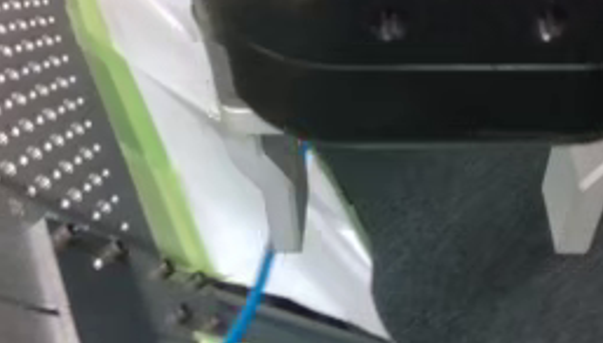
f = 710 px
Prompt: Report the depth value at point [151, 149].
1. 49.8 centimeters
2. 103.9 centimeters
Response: 1.

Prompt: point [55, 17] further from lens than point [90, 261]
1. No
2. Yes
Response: 2.

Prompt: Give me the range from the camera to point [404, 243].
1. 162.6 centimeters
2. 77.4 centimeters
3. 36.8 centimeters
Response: 2.

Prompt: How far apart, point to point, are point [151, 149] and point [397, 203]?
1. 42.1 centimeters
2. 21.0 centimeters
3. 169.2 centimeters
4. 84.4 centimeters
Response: 1.

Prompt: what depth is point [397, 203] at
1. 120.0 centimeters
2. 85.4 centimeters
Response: 2.

